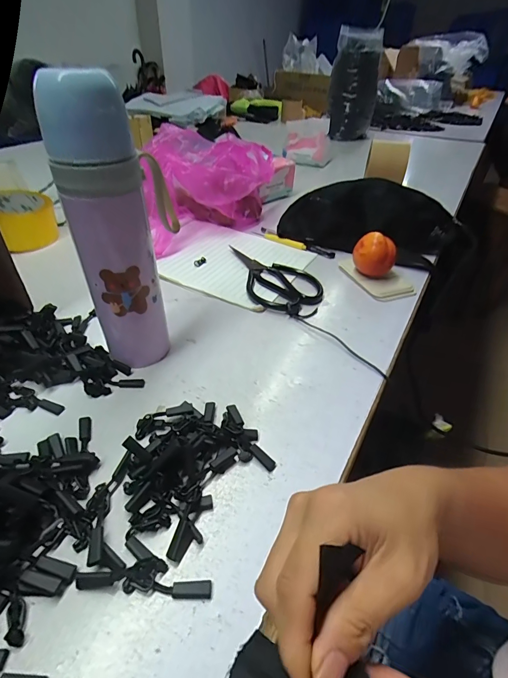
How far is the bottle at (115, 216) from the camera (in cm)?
32.1
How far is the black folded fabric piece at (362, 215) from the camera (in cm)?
56.8
